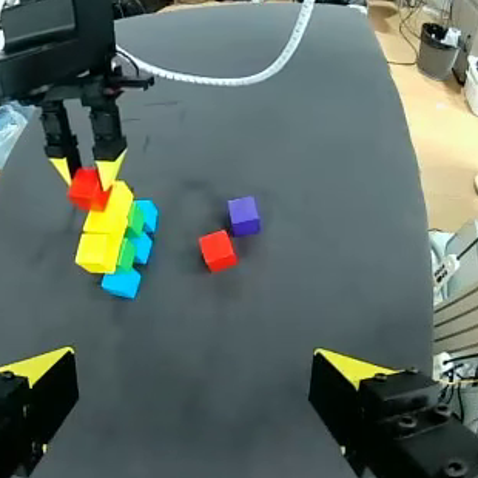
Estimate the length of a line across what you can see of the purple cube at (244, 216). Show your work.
Actual span ≈ 4.2 cm
Opposite edges: (241, 197), (247, 235)
Apparent span = √((247 − 241)² + (235 − 197)²) = 38 px
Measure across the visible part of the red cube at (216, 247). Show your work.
Actual span ≈ 3.9 cm
Opposite edges: (212, 233), (223, 268)
Apparent span = √((223 − 212)² + (268 − 233)²) = 37 px
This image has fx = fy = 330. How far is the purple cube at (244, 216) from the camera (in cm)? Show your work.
Depth = focal length × actual span ÷ apparent span = 330 × 4.2 ÷ 38 = 36.5 cm
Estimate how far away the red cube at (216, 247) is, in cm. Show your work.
Depth = focal length × actual span ÷ apparent span = 330 × 3.9 ÷ 37 = 34.8 cm
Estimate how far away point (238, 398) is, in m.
0.292
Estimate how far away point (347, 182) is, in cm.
36.6
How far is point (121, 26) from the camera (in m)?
0.682
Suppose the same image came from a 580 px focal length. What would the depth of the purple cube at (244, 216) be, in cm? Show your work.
Depth = focal length × actual span ÷ apparent span = 580 × 4.2 ÷ 38 = 64.1 cm
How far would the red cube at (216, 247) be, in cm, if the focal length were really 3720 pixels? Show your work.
Depth = focal length × actual span ÷ apparent span = 3720 × 3.9 ÷ 37 = 392.1 cm
